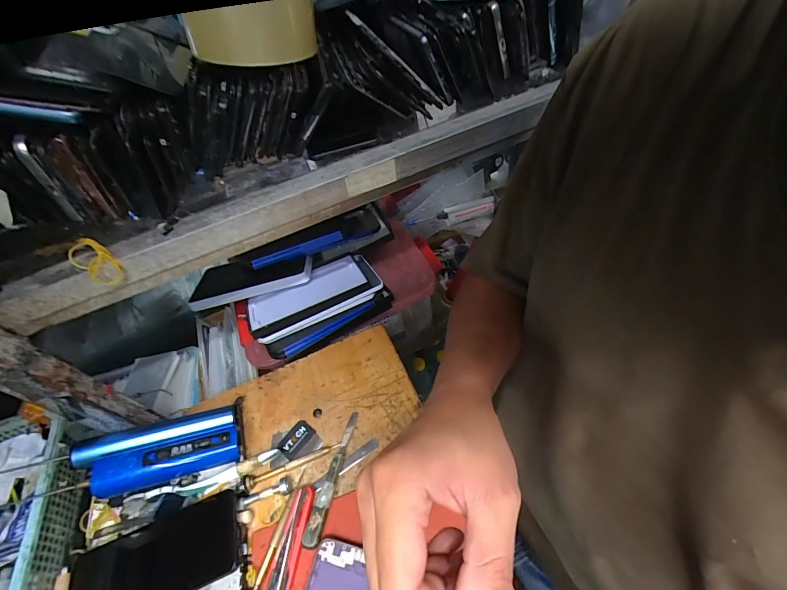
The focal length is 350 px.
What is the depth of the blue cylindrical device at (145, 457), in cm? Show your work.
Edge pixels: (70, 464), (241, 422)
Actual span ~ 19.0 cm
Span in pixels = sqrt((241 - 70)**2 + (464 - 422)**2) = 176 px
Depth = focal length * actual span / span in pixels = 350 * 19.0 / 176 = 37.8 cm
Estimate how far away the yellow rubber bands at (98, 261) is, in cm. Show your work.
Edge pixels: (72, 244), (124, 281)
Actual span ~ 5.2 cm
Span in pixels = sqrt((124 - 72)**2 + (281 - 244)**2) = 64 px
Depth = focal length * actual span / span in pixels = 350 * 5.2 / 64 = 28.4 cm
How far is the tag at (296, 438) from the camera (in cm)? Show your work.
Edge pixels: (309, 424), (283, 455)
Actual span ~ 4.7 cm
Span in pixels = sqrt((309 - 283)**2 + (455 - 424)**2) = 40 px
Depth = focal length * actual span / span in pixels = 350 * 4.7 / 40 = 41.1 cm
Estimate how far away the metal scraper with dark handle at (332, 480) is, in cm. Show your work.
Edge pixels: (351, 414), (308, 548)
Actual span ~ 15.0 cm
Span in pixels = sqrt((351 - 308)**2 + (548 - 414)**2) = 141 px
Depth = focal length * actual span / span in pixels = 350 * 15.0 / 141 = 37.2 cm
